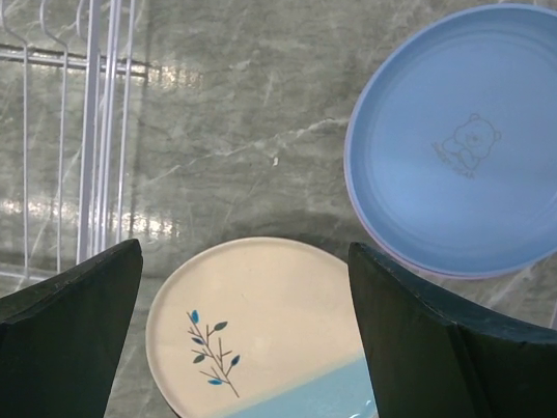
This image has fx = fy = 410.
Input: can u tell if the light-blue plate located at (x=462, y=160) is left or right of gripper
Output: right
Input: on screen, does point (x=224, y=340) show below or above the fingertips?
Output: below
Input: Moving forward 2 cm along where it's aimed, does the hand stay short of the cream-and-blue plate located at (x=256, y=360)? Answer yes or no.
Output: yes
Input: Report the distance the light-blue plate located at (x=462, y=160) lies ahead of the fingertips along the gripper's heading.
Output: about 151 mm
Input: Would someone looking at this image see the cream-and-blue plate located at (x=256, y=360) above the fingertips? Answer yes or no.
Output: no
